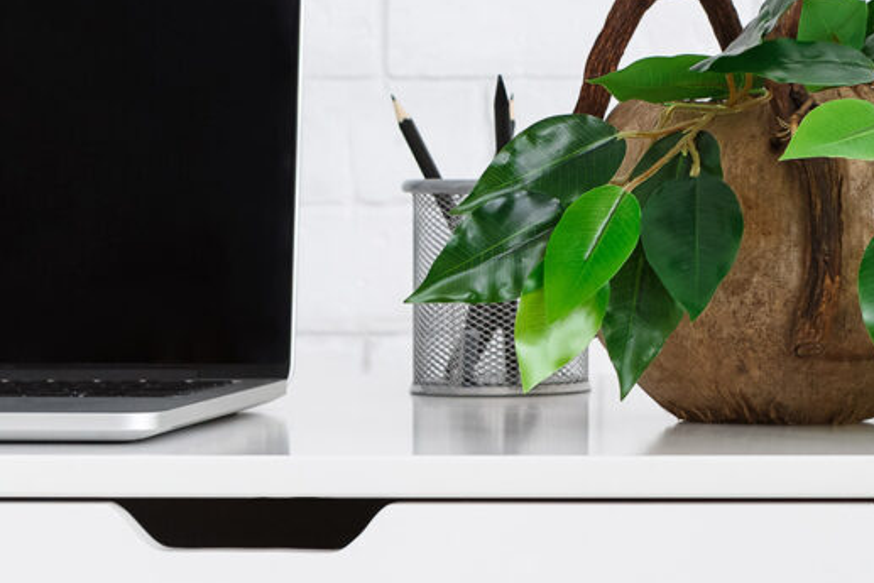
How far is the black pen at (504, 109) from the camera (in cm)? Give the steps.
Edge pixels: (498, 75), (500, 152)
Actual span across the view ≈ 4.2 cm
Span in pixels = √((500 - 498)² + (152 - 75)²) = 77 px
Focal length ≈ 3630 px
Distance = focal length × actual span / span in pixels = 3630 × 4.2 / 77 = 198.0 cm
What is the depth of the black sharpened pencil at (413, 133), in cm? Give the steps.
Edge pixels: (392, 98), (435, 180)
Actual span across the view ≈ 5.0 cm
Span in pixels = √((435 - 392)² + (180 - 98)²) = 93 px
Distance = focal length × actual span / span in pixels = 3630 × 5.0 / 93 = 195.2 cm
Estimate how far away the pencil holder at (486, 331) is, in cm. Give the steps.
Edge pixels: (472, 181), (472, 394)
Actual span across the view ≈ 11.1 cm
Span in pixels = 394 - 181 = 213 px
Distance = focal length × actual span / span in pixels = 3630 × 11.1 / 213 = 189.2 cm
